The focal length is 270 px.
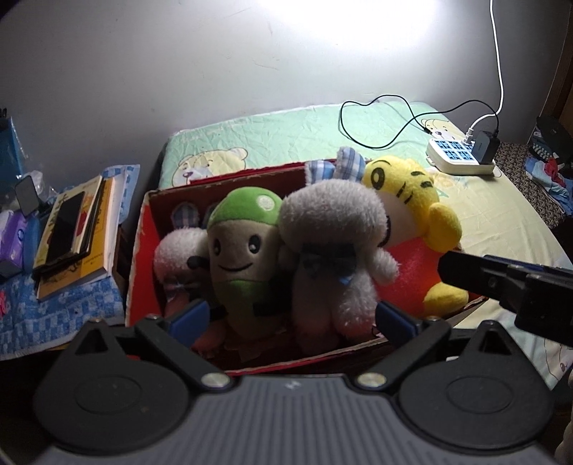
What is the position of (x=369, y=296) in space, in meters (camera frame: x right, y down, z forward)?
(0.051, 0.041, 0.180)

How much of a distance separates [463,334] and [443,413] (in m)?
0.049

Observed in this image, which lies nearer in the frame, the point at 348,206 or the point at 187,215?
the point at 348,206

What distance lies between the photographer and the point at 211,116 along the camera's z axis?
58.0cm

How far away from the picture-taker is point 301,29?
18.44 inches

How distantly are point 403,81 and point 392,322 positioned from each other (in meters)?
0.768

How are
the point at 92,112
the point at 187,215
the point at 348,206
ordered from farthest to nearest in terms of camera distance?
1. the point at 92,112
2. the point at 187,215
3. the point at 348,206

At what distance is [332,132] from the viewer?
0.556 m

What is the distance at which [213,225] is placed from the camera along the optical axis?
209 millimetres

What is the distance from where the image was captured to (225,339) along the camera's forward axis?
0.759 feet

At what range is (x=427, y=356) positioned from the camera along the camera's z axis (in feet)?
0.235

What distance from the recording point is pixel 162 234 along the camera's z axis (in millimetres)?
271

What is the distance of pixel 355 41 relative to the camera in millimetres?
516

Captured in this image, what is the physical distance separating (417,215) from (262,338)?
170 mm

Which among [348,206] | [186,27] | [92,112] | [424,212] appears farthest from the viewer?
[92,112]

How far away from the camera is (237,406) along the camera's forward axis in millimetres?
49

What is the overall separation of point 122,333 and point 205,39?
1.936ft

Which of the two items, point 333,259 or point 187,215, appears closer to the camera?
point 333,259

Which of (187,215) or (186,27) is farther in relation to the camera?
(186,27)

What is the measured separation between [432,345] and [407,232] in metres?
0.154

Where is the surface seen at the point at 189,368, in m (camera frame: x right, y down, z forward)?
(-0.029, 0.036, 0.063)

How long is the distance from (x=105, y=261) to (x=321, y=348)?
35.5cm

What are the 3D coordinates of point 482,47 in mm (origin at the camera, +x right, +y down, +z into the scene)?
(630, -643, 549)
